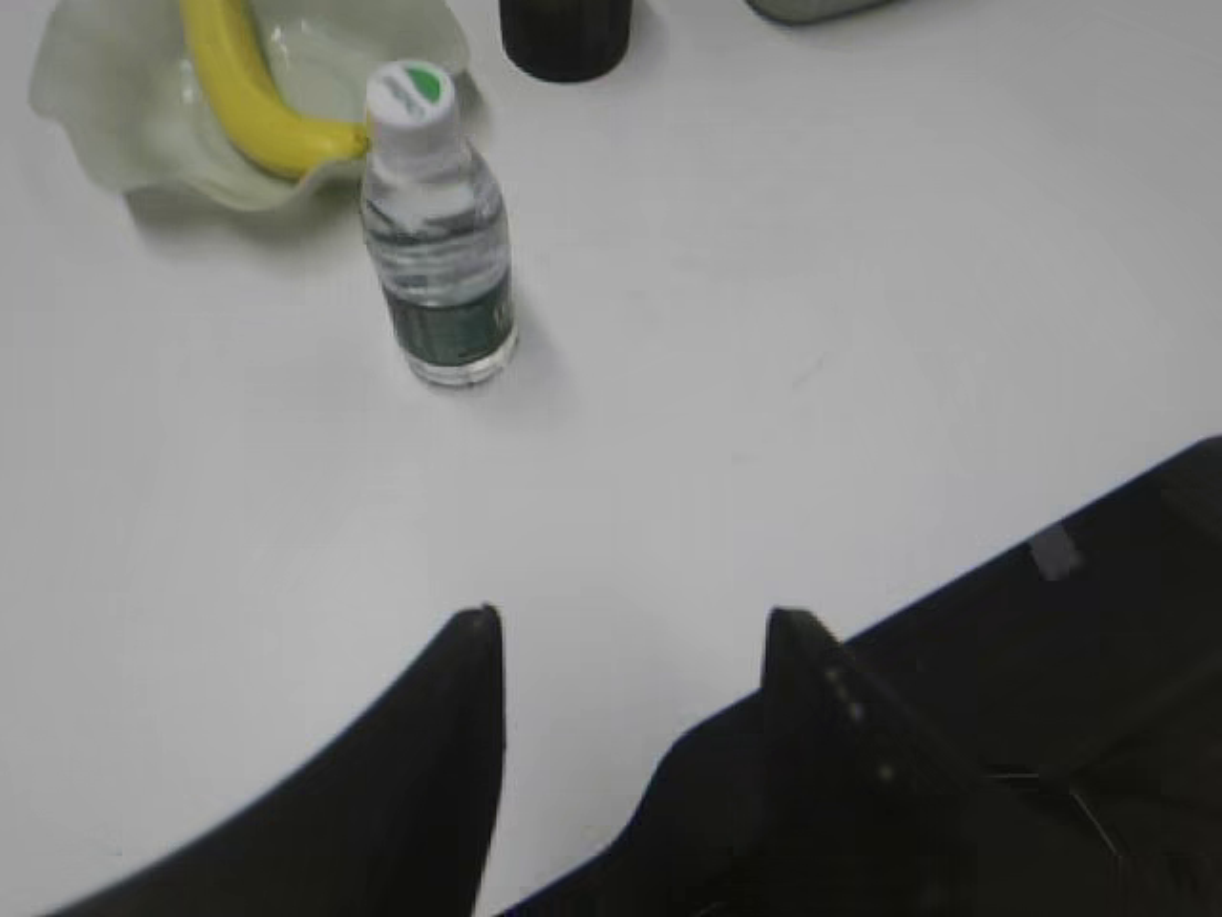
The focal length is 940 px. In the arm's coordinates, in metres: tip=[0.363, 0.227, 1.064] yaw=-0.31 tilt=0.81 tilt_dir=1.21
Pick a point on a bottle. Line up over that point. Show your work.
Bottle: pixel (434, 220)
Where the gripper would land: (581, 818)
Gap right in the image ≈ -0.062 m
Gap up in the image ≈ 0.196 m
Image right, in the arm's axes = (cos(yaw), sin(yaw)) = (cos(-0.31), sin(-0.31)) = (0.952, -0.305)
Image up, in the arm's axes = (-sin(yaw), cos(yaw)) = (0.305, 0.952)
Move = gap right × image right + gap up × image up = -0.062 × (0.952, -0.305) + 0.196 × (0.305, 0.952) = (0.001, 0.206) m
Target = tip + move = (0.363, 0.227) + (0.001, 0.206) = (0.364, 0.433) m
Distance to move = √(0.001² + 0.206²) = 0.206 m
Lined up to begin with (within 0.02 m)? 0.206 ≥ 0.02, so no
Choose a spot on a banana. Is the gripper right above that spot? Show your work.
Banana: pixel (287, 142)
Where the gripper would land: (581, 818)
Gap right in the image ≈ -0.158 m
Gap up in the image ≈ 0.316 m
Image right, in the arm's axes = (cos(yaw), sin(yaw)) = (cos(-0.31), sin(-0.31)) = (0.952, -0.305)
Image up, in the arm's axes = (-sin(yaw), cos(yaw)) = (0.305, 0.952)
Move = gap right × image right + gap up × image up = -0.158 × (0.952, -0.305) + 0.316 × (0.305, 0.952) = (-0.054, 0.349) m
Target = tip + move = (0.363, 0.227) + (-0.054, 0.349) = (0.309, 0.576) m
Distance to move = √((-0.054)² + 0.349²) = 0.353 m
Lined up (within 0.02 m)? 0.353 ≥ 0.02, so no
